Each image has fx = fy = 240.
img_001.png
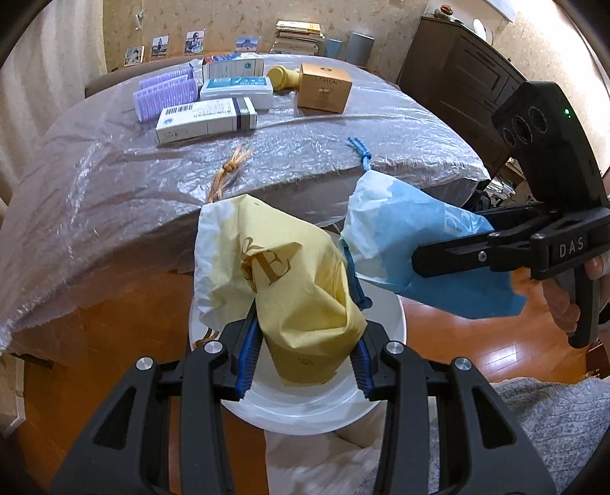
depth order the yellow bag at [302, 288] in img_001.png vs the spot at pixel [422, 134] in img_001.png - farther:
The spot at pixel [422, 134] in img_001.png.
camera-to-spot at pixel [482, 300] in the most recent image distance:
10.3 centimeters.
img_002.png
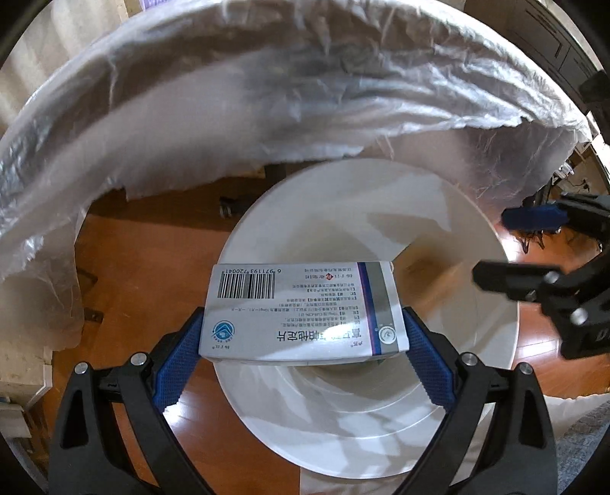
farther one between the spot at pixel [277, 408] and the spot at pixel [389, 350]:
The spot at pixel [277, 408].
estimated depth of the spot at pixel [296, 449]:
13.2 centimeters.
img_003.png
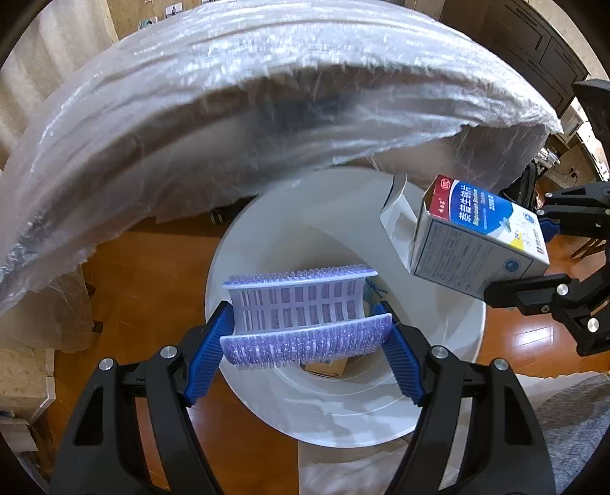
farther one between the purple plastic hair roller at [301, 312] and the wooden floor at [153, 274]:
The wooden floor.
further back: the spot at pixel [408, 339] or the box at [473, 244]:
The box at [473, 244].
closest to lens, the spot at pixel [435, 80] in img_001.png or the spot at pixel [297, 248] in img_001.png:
The spot at pixel [297, 248] in img_001.png.
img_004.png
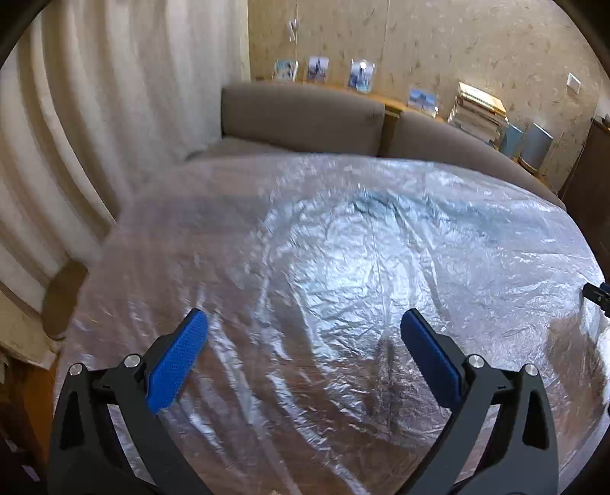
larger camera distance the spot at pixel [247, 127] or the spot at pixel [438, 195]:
The spot at pixel [247, 127].
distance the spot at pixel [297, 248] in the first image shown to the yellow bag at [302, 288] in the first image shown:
1.9 centimeters.
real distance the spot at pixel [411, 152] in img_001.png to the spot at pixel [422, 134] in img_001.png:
8.1 centimeters.
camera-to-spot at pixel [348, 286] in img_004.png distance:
14.6 centimeters.
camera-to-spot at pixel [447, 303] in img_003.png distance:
25.8 centimeters.
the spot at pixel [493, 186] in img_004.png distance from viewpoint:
23.0 centimeters.
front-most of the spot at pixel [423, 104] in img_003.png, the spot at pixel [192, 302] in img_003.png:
The spot at pixel [423, 104] in img_003.png.
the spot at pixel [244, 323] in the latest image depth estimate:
12.9 centimeters.
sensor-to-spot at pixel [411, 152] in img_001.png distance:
23.0 centimeters.
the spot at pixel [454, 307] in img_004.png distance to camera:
13.3 centimeters.
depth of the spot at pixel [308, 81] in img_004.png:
107.7 centimeters.
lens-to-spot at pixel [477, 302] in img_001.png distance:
10.5 centimeters.
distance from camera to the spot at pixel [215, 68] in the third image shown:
6.7 centimeters.
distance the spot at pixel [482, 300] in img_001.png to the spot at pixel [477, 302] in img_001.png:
0.3 centimeters.
